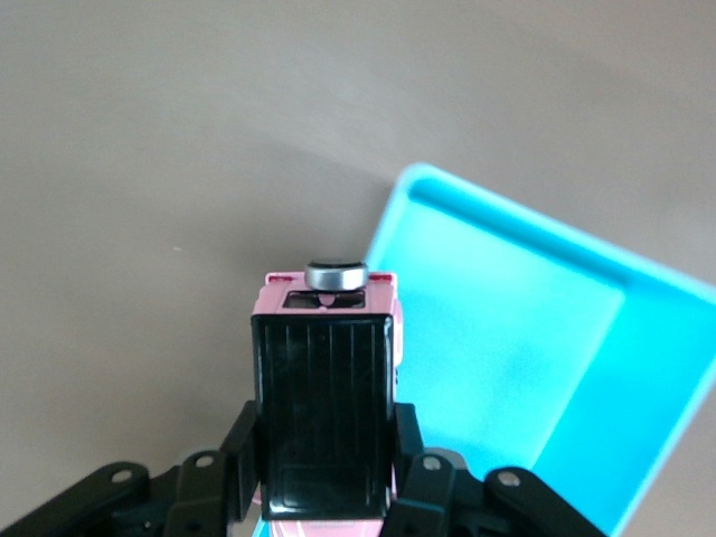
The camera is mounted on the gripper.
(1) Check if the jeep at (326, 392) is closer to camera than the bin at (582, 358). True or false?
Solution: True.
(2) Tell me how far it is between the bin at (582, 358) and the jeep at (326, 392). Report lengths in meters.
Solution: 0.330 meters
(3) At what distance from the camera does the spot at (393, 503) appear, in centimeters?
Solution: The depth is 9.3 centimeters.
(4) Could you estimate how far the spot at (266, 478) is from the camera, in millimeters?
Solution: The spot at (266, 478) sits about 138 millimeters away.
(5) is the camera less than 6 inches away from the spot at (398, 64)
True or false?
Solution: False.
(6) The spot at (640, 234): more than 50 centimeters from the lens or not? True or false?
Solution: False.
